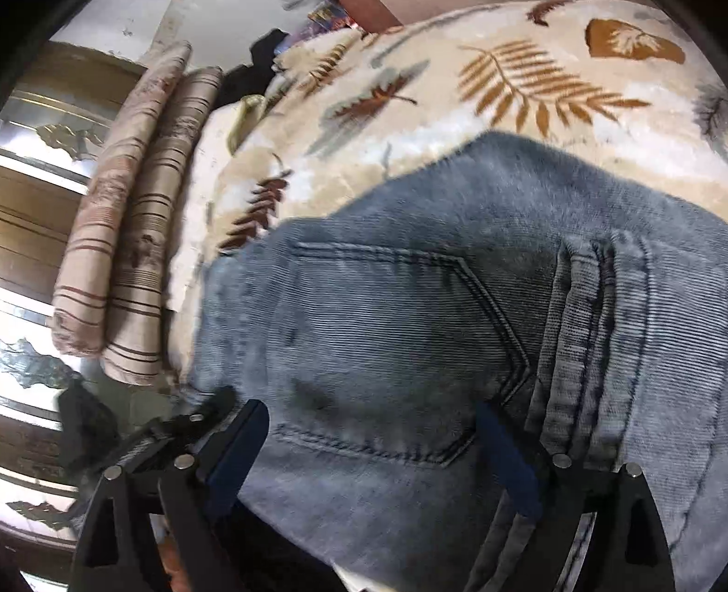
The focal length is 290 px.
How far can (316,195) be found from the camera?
0.247 meters

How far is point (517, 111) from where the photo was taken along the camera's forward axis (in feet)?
0.467

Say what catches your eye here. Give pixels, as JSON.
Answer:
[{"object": "back pocket", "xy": [393, 347]}]

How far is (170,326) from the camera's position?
1.306 ft

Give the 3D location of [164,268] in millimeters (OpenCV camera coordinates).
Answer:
(-333, -53, 393)

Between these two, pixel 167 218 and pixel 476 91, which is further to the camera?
pixel 167 218

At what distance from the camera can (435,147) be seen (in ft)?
0.575

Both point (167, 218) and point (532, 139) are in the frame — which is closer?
point (532, 139)

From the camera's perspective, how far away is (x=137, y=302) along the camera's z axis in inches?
14.21

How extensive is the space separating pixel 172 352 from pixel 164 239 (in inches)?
7.24

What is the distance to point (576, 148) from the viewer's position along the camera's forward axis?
114mm

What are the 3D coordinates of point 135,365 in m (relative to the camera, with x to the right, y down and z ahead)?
(-0.383, 0.104, 0.352)

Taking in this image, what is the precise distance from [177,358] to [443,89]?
488 mm

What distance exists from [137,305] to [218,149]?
0.295 meters

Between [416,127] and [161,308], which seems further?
[161,308]

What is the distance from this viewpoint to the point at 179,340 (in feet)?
1.225

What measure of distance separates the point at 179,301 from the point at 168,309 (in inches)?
1.94

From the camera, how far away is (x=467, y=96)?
172 millimetres
